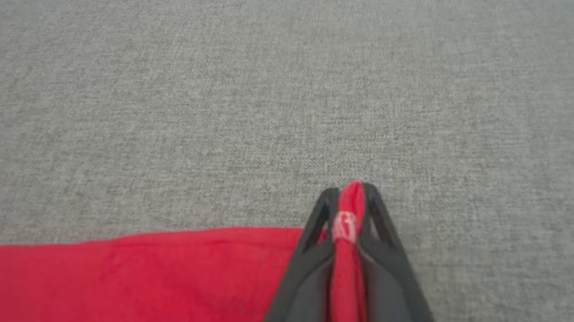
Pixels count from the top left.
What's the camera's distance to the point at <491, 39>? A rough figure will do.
13 cm
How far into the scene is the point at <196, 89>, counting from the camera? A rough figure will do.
16 cm
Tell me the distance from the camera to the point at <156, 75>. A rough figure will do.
17 cm
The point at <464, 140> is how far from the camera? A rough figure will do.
11 cm
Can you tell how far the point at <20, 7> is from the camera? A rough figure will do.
23 cm
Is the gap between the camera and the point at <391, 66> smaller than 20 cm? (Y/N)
Y
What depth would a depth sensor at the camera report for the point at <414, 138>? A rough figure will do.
12 cm
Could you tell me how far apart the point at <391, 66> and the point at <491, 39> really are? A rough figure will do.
4 cm
